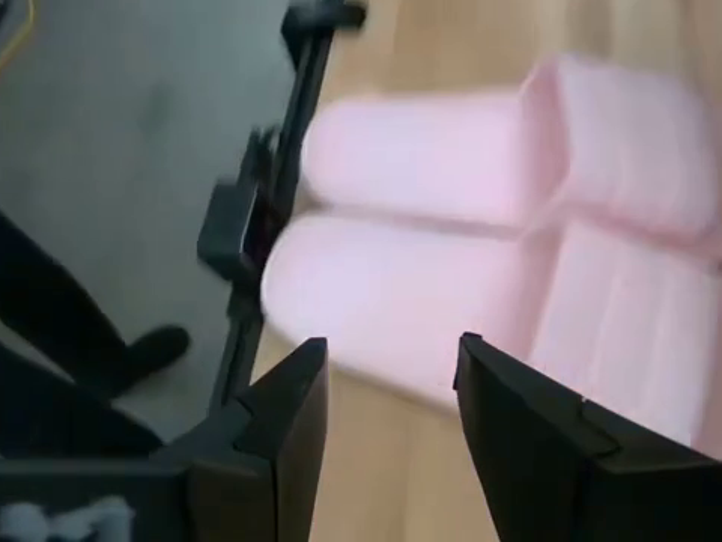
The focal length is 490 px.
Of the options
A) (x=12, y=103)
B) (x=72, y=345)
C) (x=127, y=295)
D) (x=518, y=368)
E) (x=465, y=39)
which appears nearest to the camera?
(x=518, y=368)

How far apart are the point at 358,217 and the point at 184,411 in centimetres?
90.1

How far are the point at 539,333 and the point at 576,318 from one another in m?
0.016

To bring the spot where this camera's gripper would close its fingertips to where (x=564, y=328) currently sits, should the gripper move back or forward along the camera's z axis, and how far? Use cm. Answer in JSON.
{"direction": "forward", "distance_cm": 8.3}

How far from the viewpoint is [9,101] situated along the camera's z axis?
4.848ft

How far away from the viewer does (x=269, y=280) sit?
9.87 inches

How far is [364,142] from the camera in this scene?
275mm

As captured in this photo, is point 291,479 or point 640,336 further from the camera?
point 640,336

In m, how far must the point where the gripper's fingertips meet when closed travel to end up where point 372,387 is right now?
0.153

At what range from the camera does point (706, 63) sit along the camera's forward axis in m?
0.299

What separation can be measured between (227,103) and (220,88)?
65 millimetres

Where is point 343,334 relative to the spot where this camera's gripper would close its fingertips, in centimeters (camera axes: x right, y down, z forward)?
(-1.5, 1.2, 13.1)

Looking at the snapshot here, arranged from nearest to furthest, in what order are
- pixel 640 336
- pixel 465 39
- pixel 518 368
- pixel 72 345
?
pixel 518 368, pixel 640 336, pixel 465 39, pixel 72 345

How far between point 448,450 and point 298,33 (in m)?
0.301

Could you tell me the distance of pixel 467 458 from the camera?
23.8cm

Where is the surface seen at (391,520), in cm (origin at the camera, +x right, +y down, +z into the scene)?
(1.5, 12.0, 23.2)

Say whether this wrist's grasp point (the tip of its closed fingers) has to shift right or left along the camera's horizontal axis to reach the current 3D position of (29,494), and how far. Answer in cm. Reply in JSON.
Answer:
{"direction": "left", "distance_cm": 3.1}

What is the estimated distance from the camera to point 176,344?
3.453 ft

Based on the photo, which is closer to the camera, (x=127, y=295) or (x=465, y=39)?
(x=465, y=39)

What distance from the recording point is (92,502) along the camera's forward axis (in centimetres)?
3.4

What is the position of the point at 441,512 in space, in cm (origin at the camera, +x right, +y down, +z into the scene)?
(3.8, 11.5, 23.0)

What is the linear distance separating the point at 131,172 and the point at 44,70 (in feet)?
1.925

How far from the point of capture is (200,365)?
105.0cm

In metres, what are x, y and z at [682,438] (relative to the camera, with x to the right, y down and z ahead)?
(0.120, 0.063, 0.184)

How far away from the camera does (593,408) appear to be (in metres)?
0.071

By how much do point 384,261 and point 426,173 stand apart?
5.5cm

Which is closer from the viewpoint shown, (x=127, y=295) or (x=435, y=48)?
(x=435, y=48)
